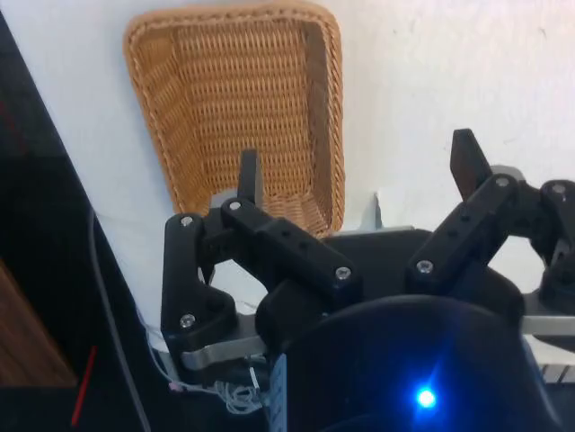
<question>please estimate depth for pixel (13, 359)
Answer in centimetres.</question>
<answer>103.0 centimetres</answer>
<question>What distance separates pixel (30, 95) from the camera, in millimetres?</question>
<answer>1469 millimetres</answer>
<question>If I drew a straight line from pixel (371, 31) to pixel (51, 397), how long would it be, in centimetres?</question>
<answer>102.6 centimetres</answer>
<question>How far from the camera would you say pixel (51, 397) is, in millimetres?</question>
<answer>1176 millimetres</answer>
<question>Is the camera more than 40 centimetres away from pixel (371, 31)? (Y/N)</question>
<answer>Y</answer>
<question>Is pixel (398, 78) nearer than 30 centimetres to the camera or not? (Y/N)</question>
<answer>N</answer>
